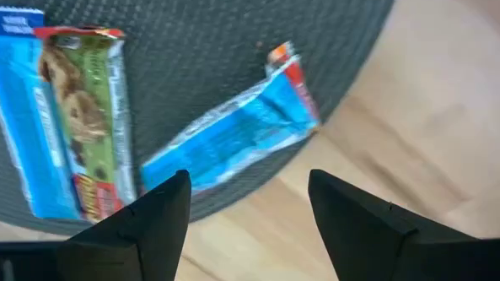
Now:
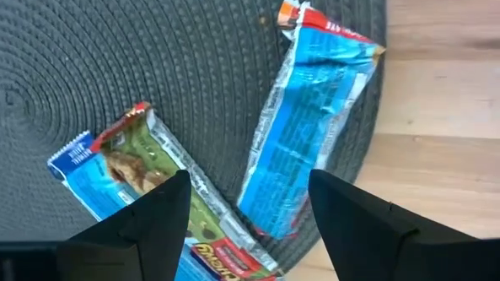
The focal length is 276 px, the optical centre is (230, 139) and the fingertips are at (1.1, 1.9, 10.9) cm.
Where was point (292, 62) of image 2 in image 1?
[259, 91]
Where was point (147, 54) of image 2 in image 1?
out of view
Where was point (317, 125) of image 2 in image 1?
[243, 148]
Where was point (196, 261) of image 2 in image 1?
[71, 187]
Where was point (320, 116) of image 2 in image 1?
[249, 144]
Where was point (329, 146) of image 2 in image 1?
[241, 167]
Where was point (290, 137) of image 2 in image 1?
[218, 143]
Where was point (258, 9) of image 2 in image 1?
[262, 33]
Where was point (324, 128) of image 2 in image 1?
[246, 153]
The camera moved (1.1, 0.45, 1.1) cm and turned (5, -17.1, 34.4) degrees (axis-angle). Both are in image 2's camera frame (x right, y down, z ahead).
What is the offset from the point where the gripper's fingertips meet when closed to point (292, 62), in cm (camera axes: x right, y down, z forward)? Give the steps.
Match in image 1: (259, 91)
Lens distortion: small
Corrected for the turn = (259, 91) rotated by (-5, 17.1, -34.4) degrees = (314, 79)
Parallax in x = 314 − 292 = 22 px
Pixels from centre = 314 − 230 = 84 px
Depth = (focal length × move right − pixels from centre × move ahead) ÷ parallax = (276 × 1.1 − 84 × 1.1) ÷ 22 = (303.6 − 92.4) ÷ 22 = 211.2 ÷ 22 = 9.6 cm
Right of the camera = (x − centre x) × depth ÷ focal length = (292 − 230) × 9.6 ÷ 276 = 2.2 cm
Down from the camera = (y − centre y) × depth ÷ focal length = (62 − 139) × 9.6 ÷ 276 = -2.7 cm
Offset = (right, down, depth) − fingertips = (2.2, -2.7, 9.6) − (1.1, 1.9, 10.9) = (1.1, -4.6, -1.3) cm
Between the fingers? no
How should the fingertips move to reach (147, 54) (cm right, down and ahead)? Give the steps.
Match in image 1: out of view, so can't triangulate
Depth ≈ 12.6 cm
Right of the camera = (x − centre x) × depth ÷ focal length = (147 − 230) × 12.6 ÷ 276 = -3.8 cm
Down from the camera = (y − centre y) × depth ÷ focal length = (54 − 139) × 12.6 ÷ 276 = -3.9 cm
Offset = (right, down, depth) − fingertips = (-3.8, -3.9, 12.6) − (1.1, 1.9, 10.9) = (-4.9, -5.8, 1.7) cm
Between the fingers? no
